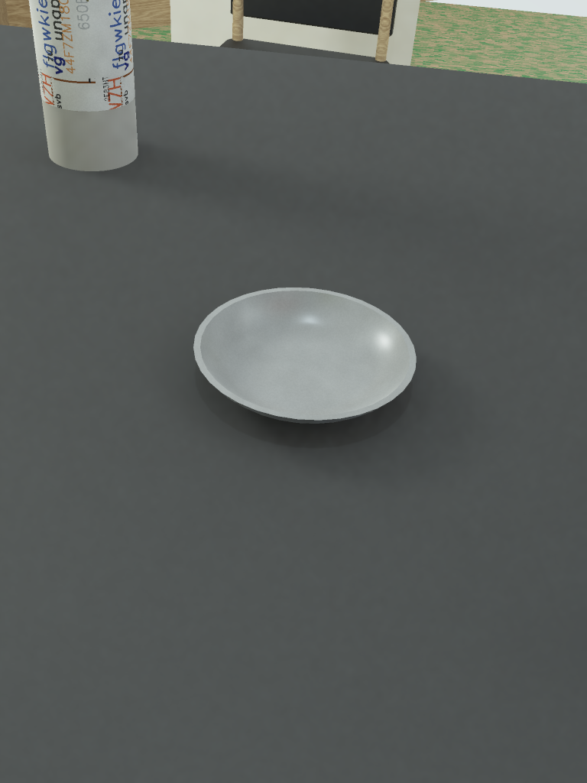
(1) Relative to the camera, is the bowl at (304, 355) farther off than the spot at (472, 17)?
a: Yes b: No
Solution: b
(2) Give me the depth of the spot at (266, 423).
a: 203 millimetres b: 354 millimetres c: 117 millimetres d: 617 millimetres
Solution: b
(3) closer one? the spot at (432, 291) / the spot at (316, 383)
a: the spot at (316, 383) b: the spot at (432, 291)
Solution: a
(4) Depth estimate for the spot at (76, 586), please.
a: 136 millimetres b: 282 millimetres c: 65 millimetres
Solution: b
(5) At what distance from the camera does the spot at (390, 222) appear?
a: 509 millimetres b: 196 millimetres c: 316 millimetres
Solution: a
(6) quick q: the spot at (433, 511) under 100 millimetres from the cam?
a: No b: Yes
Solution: a
